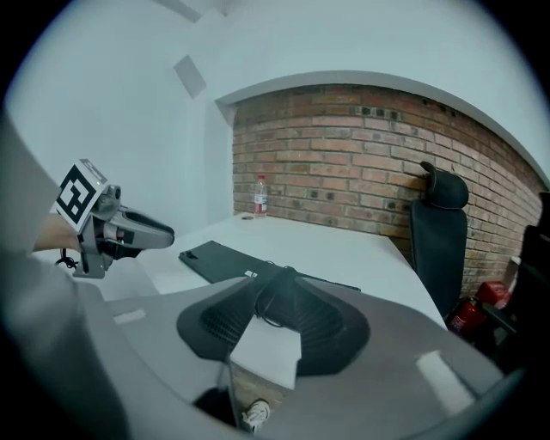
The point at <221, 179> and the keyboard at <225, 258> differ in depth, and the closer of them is the keyboard at <225, 258>.
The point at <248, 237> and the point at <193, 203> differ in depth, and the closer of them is the point at <248, 237>.
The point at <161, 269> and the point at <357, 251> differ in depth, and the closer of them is the point at <161, 269>.
